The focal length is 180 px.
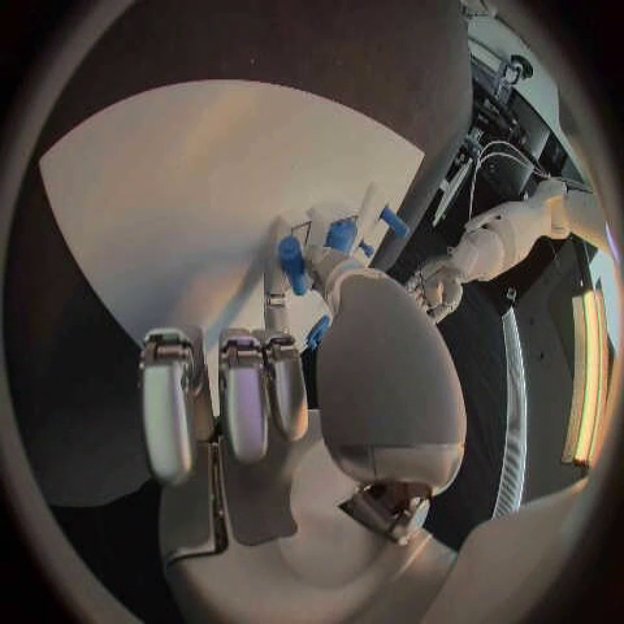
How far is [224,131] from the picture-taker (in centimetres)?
6.1

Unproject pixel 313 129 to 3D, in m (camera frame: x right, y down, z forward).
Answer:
(0.004, -0.095, 0.091)

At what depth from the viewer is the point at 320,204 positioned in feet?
0.466

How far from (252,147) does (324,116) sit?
53mm

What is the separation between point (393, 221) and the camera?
0.213 meters

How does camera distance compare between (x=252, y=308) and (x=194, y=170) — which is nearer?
(x=194, y=170)

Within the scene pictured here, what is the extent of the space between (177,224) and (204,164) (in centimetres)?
2.8

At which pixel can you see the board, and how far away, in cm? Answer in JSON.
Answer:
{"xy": [196, 182], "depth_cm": 6.7}

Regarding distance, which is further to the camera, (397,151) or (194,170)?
(397,151)

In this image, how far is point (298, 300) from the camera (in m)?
0.229

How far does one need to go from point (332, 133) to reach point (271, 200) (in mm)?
61

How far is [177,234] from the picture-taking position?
0.244 ft

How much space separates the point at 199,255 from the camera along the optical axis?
0.302 feet

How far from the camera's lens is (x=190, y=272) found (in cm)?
9.3

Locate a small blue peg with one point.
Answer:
[291,264]

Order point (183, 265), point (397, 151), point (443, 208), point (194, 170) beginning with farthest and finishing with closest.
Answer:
point (443, 208)
point (397, 151)
point (183, 265)
point (194, 170)

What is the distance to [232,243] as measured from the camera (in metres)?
0.106

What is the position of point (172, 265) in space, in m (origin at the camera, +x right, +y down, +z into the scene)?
(-0.078, -0.021, 0.081)
